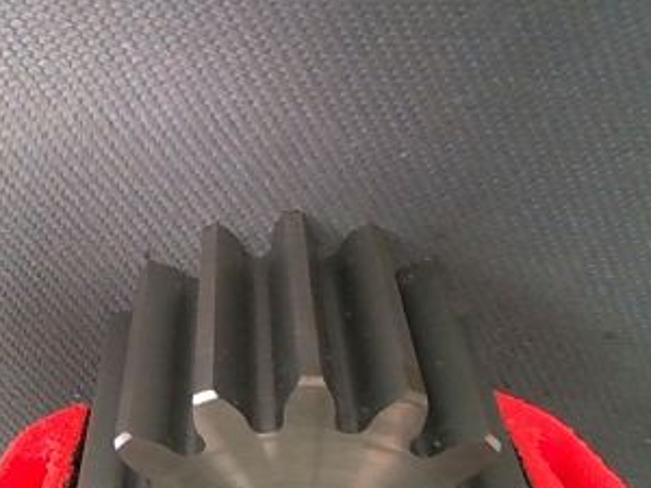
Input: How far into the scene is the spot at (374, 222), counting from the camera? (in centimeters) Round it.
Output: 9 cm.
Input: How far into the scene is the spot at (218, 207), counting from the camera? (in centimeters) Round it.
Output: 8 cm.
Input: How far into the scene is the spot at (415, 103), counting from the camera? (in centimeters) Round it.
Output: 8 cm.
